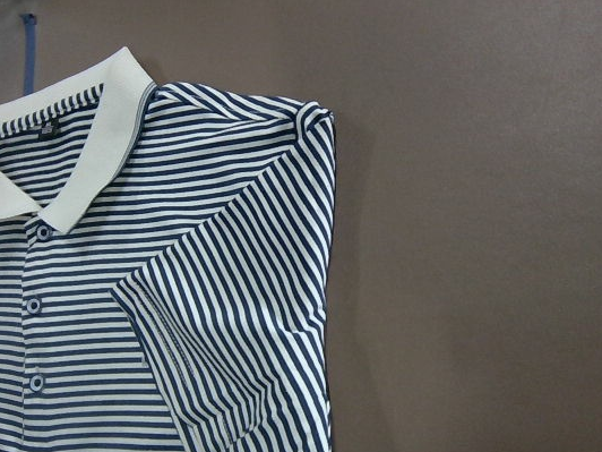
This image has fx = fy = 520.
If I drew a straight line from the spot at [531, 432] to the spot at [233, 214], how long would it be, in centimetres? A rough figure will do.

About 19 cm

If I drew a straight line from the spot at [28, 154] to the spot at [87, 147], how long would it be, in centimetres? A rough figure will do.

About 6 cm

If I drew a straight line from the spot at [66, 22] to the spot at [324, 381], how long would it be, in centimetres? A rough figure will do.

About 33 cm

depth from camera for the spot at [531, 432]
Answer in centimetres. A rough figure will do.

About 23 cm

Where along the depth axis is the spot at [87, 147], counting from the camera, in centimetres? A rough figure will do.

About 36 cm

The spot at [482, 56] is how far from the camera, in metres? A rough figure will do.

About 0.28 m

